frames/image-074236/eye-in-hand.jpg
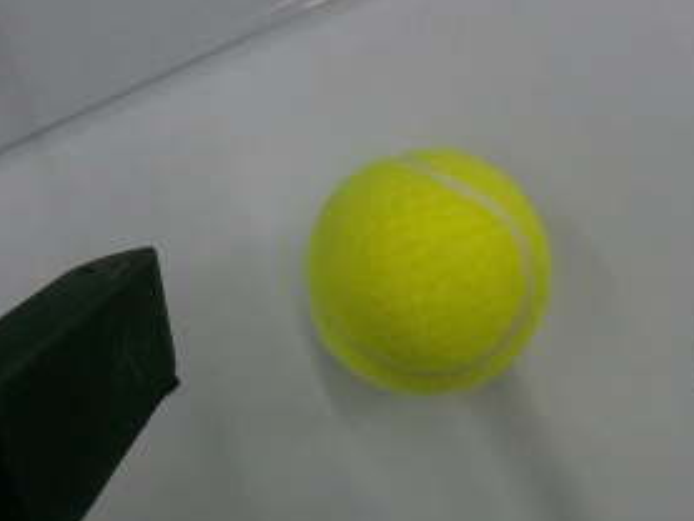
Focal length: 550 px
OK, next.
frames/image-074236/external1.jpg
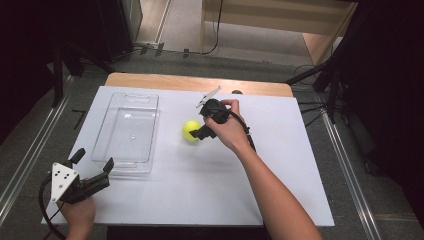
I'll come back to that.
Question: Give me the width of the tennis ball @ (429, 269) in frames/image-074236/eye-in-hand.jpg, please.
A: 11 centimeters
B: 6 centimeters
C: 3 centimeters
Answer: B

